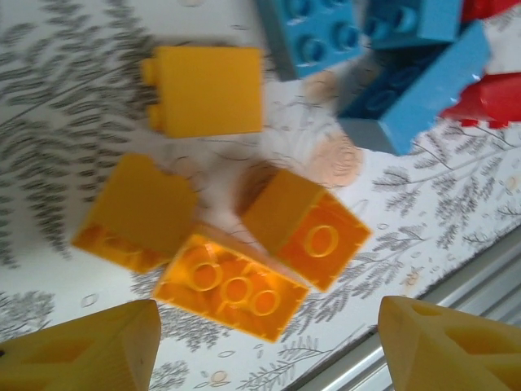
Input: Looking at the image, is the orange lego @ 138,221 situated on the gripper's left or right?
Output: Left
Input: how much to nudge the hand left or right for the close orange brick @ 295,219
Output: Right 1.0 centimetres
Input: How far in front of the end effector tip, along its axis, is the orange lego @ 138,221?
Output: Approx. 2.3 centimetres
